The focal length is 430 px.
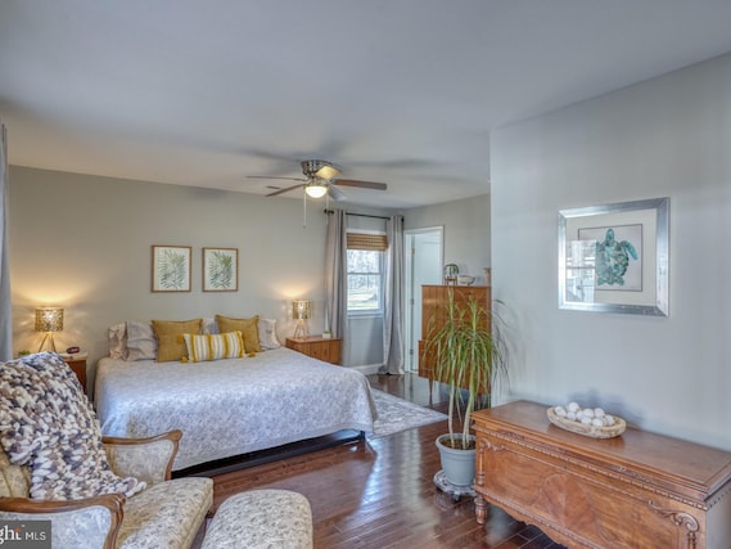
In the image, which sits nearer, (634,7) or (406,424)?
(634,7)

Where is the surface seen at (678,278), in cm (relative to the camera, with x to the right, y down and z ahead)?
(160, 2, 214)

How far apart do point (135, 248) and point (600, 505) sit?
4.80 metres

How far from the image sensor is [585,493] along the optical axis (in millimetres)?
2016

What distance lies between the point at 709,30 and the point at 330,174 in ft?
8.44

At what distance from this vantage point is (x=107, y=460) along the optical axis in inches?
83.6

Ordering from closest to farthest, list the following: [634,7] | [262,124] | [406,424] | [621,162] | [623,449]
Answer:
1. [634,7]
2. [623,449]
3. [621,162]
4. [262,124]
5. [406,424]

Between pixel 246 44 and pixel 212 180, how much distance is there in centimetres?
304

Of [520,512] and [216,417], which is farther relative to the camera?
[216,417]

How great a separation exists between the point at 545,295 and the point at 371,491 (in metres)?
1.76

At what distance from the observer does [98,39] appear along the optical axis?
1.94m

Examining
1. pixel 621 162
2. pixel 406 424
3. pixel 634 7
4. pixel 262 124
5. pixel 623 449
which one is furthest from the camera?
pixel 406 424

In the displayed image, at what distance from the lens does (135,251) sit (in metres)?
4.79

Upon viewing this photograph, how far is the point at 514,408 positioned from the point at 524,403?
15cm

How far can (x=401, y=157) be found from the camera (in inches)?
150

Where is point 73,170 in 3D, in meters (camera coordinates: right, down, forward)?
(-2.94, -1.05, 4.38)

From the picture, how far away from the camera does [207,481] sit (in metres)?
2.14

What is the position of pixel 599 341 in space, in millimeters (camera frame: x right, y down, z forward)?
(1357, 387, 2454)

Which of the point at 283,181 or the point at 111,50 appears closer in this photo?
the point at 111,50

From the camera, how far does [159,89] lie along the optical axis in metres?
2.45

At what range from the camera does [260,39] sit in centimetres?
192

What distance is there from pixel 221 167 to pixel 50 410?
2.79 meters

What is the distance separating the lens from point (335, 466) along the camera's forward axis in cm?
335
